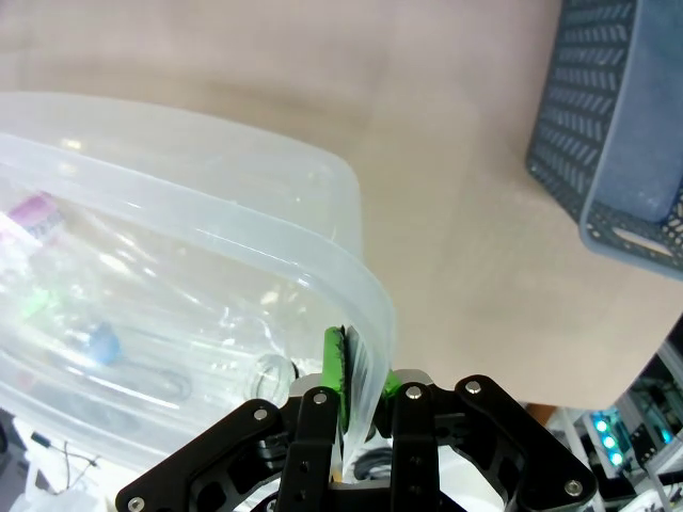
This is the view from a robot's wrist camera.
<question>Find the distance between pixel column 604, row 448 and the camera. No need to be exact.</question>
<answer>Depth: 148 centimeters.</answer>
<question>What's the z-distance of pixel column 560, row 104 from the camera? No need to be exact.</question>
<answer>The camera is 25 centimeters from pixel column 560, row 104.</answer>
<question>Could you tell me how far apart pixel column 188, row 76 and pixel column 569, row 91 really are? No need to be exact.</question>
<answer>Just about 31 centimeters.</answer>
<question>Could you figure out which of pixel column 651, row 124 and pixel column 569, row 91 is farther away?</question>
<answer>Pixel column 651, row 124, it's more distant.</answer>
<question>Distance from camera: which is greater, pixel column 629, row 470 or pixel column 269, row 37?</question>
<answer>Pixel column 629, row 470, by depth.</answer>
